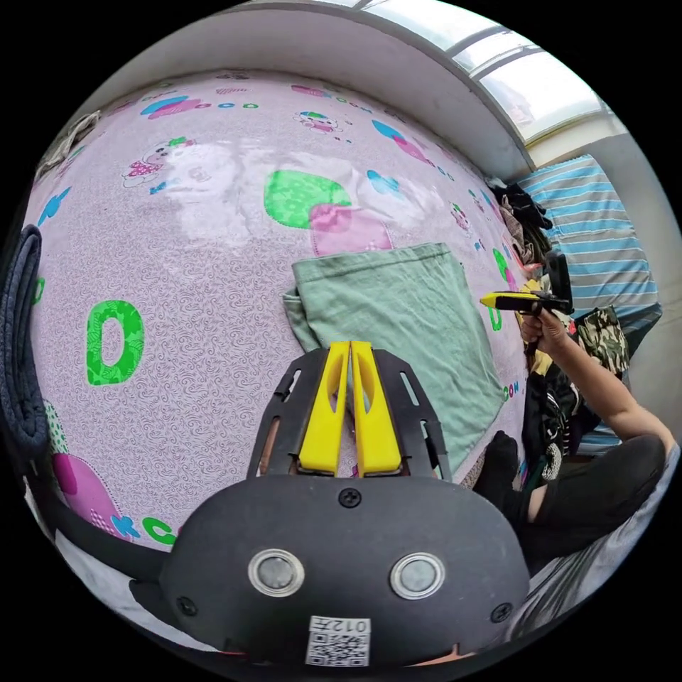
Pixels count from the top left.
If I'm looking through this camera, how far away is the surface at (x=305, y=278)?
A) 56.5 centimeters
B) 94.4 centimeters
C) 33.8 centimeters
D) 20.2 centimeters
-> D
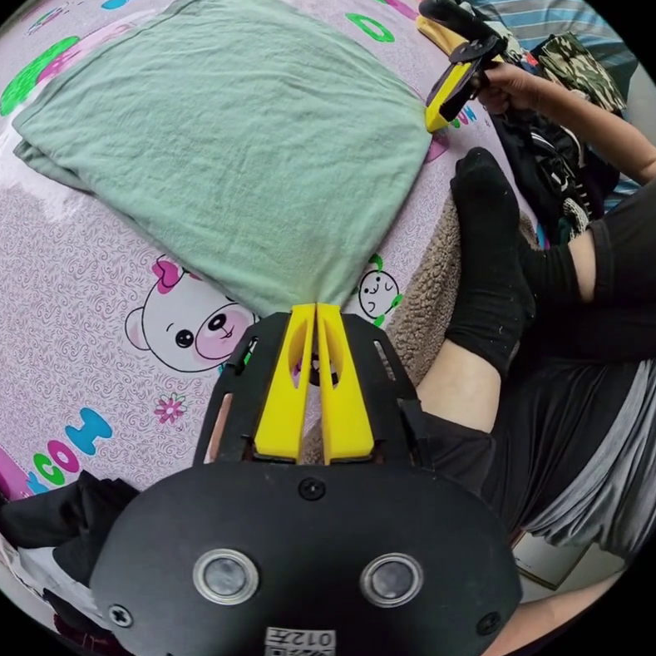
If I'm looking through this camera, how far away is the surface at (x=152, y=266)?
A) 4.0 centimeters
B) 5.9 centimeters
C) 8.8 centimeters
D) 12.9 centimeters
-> D
